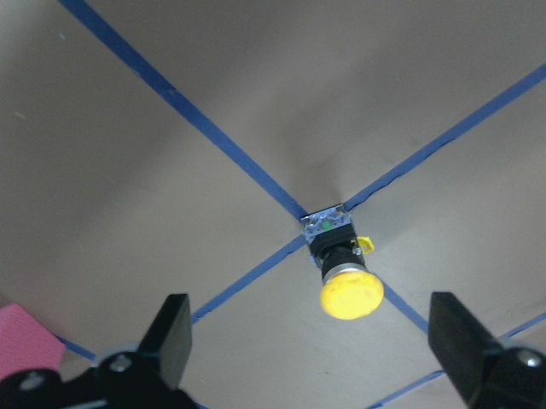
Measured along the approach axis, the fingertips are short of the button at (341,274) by 0.072 m.
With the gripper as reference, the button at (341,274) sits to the right.
